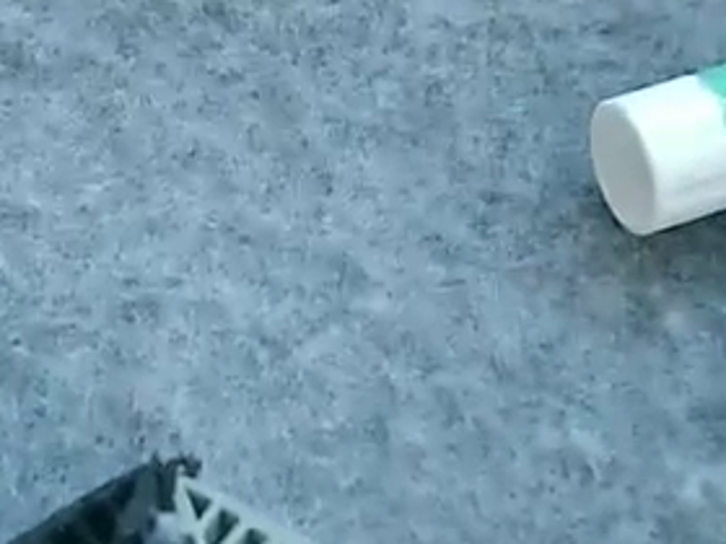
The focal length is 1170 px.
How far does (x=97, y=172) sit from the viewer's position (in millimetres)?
183

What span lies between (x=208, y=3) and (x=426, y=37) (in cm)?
3.7

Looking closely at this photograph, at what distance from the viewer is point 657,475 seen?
164mm

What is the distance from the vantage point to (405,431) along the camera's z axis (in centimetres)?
16.6

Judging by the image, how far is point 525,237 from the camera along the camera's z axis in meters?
0.179

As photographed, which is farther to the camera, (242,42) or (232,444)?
(242,42)

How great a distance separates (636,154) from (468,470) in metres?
0.048

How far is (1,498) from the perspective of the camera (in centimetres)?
16.1

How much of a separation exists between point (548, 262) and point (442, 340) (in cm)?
2.0

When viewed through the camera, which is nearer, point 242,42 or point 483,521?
point 483,521

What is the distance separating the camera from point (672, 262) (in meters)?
0.177

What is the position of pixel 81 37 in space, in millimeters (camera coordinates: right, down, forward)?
(-47, -39, 193)

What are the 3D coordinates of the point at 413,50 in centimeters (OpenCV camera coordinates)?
(0.8, -3.6, 19.3)

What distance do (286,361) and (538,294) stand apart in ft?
0.123

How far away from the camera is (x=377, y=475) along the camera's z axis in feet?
0.535

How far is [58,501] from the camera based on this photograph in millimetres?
161

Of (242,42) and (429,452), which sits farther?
(242,42)

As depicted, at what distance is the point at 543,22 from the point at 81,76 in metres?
0.075

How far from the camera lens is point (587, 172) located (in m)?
0.184

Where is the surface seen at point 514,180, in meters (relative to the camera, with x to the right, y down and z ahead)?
(0.023, -0.014, 0.183)

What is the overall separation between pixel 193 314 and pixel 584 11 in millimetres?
80
